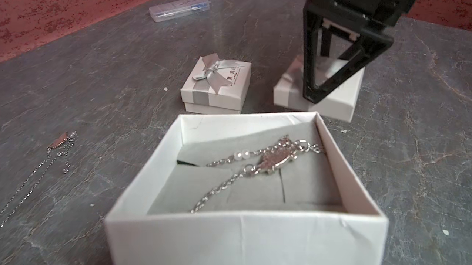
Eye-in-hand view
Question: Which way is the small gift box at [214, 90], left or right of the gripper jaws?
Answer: left

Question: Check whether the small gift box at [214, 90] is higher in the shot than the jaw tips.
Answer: yes

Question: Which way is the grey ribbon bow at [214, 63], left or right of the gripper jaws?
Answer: left

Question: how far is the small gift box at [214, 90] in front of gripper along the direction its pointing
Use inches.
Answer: ~8.5 inches

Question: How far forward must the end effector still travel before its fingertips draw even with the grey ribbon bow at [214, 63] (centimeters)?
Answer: ~26.1 centimeters

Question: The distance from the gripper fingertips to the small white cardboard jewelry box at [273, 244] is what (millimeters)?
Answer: ~39 millimeters

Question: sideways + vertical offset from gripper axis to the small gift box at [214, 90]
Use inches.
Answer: left 1.4 inches and down 1.1 inches

